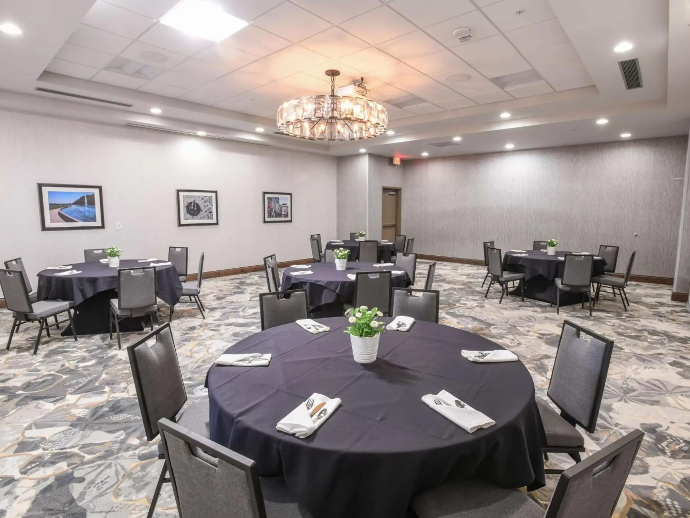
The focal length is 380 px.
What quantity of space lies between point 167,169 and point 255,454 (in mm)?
7817

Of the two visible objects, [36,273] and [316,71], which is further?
[36,273]

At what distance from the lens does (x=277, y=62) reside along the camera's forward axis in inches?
190

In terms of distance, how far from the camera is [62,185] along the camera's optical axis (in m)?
6.67

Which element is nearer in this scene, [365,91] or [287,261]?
[365,91]

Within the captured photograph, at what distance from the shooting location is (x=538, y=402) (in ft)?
7.34

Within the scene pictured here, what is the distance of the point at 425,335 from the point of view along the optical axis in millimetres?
2580

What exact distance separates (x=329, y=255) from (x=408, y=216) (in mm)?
5737

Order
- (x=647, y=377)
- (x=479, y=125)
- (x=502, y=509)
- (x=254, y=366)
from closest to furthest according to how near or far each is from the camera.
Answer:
(x=502, y=509)
(x=254, y=366)
(x=647, y=377)
(x=479, y=125)

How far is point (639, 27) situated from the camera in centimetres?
351

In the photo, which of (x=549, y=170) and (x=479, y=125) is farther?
(x=549, y=170)

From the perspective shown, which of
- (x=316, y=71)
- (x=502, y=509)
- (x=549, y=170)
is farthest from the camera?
(x=549, y=170)

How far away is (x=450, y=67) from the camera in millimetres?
4951

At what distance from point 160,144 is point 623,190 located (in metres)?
10.2

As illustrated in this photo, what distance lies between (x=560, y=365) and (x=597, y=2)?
2.97 m

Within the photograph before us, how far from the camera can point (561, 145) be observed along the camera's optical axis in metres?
9.37

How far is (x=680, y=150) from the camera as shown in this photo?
7.96m

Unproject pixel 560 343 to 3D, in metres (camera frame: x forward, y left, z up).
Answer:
(2.24, -1.27, -0.50)

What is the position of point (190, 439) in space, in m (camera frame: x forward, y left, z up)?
(1.20, 0.48, -0.56)

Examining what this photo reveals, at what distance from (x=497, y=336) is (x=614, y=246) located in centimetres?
525

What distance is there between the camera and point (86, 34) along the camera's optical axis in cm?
406

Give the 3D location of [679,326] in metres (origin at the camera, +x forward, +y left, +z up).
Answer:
(5.28, -4.66, -0.95)

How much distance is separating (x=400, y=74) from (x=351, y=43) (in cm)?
117
